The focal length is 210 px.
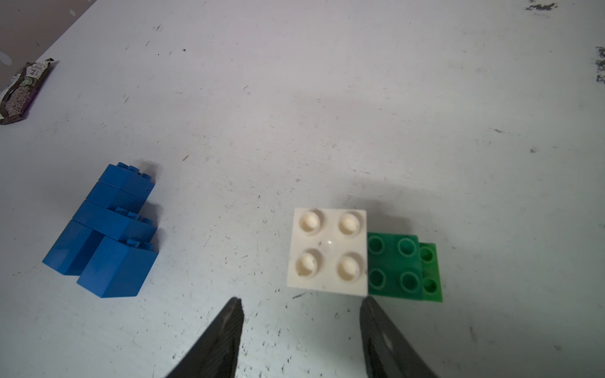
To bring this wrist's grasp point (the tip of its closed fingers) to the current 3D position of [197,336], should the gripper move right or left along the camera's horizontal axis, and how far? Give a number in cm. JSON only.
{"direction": "left", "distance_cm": 8.5}

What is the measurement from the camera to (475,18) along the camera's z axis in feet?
0.83

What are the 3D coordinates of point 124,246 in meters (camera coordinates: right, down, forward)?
(-0.149, 0.047, 0.180)

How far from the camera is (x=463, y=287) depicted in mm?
155

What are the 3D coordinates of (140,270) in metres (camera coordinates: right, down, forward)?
(-0.145, 0.070, 0.191)

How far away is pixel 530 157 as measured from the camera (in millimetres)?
181

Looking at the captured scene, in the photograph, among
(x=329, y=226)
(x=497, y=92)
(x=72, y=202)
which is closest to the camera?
(x=329, y=226)

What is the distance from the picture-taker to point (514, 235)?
0.16 meters

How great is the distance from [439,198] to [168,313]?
0.822 feet

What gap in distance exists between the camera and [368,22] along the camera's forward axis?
0.28 meters

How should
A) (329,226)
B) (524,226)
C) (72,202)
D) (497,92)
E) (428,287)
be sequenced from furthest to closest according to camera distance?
(72,202)
(497,92)
(524,226)
(428,287)
(329,226)

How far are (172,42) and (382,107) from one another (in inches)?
13.73

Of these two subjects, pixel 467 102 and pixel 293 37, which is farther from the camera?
pixel 293 37

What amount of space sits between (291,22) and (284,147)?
0.657 feet

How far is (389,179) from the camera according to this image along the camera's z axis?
195 mm

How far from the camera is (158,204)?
228mm

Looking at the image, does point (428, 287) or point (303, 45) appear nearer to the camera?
point (428, 287)

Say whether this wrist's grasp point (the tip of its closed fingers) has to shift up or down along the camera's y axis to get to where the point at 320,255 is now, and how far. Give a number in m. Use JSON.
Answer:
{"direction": "up", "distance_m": 0.024}

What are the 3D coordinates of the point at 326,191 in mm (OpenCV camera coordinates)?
(24, 4, 201)

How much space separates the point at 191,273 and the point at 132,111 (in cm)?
23.8

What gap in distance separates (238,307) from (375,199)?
14.1 centimetres

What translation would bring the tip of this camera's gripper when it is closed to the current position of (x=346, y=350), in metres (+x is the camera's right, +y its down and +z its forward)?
(0.032, 0.059, 0.057)

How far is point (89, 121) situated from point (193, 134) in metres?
0.18

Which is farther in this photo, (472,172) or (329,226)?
(472,172)

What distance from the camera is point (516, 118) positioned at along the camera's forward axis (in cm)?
19.6

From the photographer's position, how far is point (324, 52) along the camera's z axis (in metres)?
0.27

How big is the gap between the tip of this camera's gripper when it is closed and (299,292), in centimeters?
8.2
